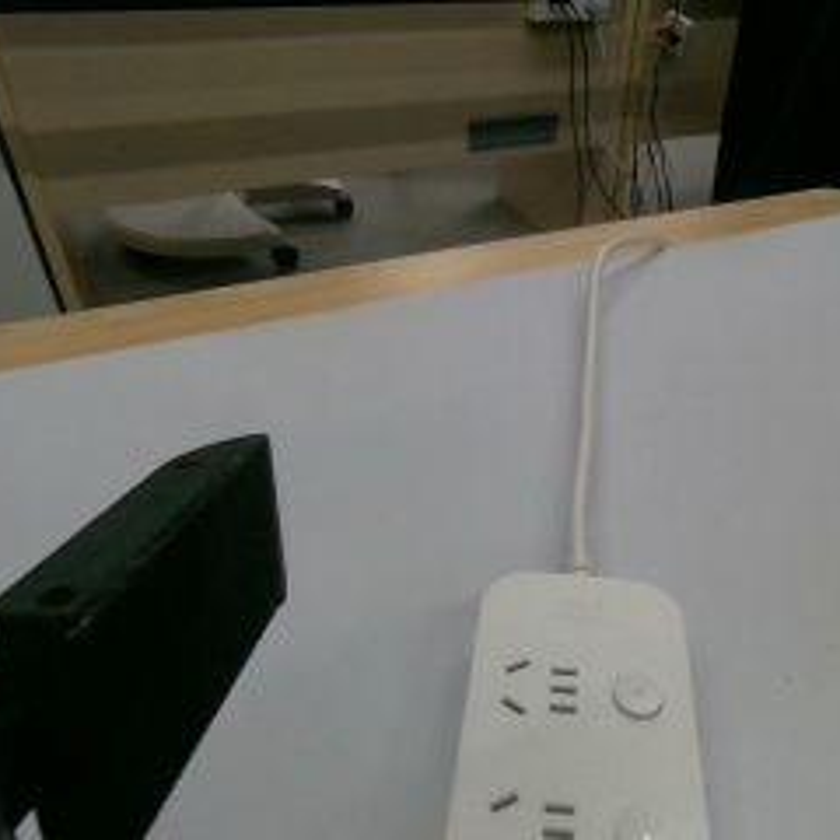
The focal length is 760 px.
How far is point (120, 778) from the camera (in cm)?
6.7
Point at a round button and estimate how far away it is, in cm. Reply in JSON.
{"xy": [638, 691], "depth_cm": 22.3}
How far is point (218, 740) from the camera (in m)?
0.237
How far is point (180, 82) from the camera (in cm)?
124.4
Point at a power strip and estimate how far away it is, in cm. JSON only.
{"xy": [579, 761], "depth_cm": 20.6}
